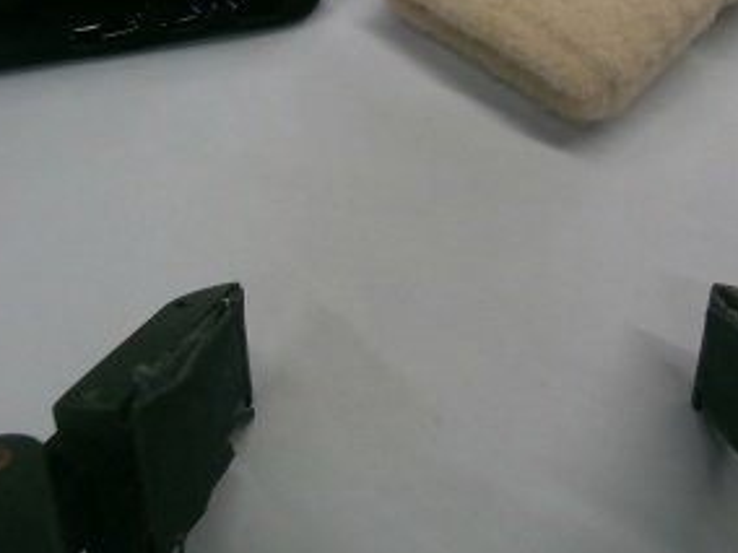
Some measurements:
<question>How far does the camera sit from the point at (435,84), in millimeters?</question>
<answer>I'd estimate 141 millimeters.</answer>
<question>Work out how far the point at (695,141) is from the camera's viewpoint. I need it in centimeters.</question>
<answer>Its depth is about 13 centimeters.</answer>
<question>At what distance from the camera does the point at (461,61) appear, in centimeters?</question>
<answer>The camera is 14 centimeters from the point at (461,61).</answer>
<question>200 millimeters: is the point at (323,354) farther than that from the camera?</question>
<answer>no</answer>
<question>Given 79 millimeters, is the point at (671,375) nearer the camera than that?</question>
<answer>no</answer>
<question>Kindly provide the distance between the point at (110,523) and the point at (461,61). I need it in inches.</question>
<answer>5 inches</answer>
